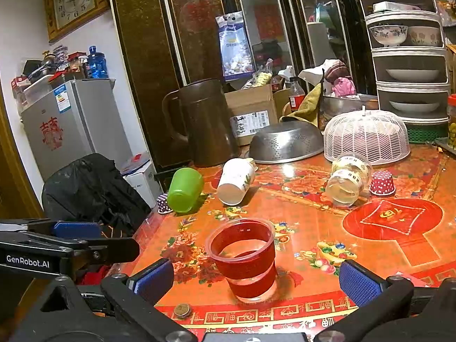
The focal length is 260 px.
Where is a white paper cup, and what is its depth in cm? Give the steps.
Position in the image: (238, 175)
Edge pixels: (229, 205), (242, 159)
Size in pixels = √((242 - 229)² + (205 - 159)²) = 48 px
Actual size ≈ 9.6 cm
Depth = focal length · actual size / size in pixels = 260 · 9.6 / 48 = 52.0 cm
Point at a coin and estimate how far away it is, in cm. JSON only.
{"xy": [181, 310], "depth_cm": 27.7}
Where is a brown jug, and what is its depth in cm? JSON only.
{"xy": [199, 102], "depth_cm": 69.0}
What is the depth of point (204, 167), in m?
0.77
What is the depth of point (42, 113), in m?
1.11
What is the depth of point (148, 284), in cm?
9.9
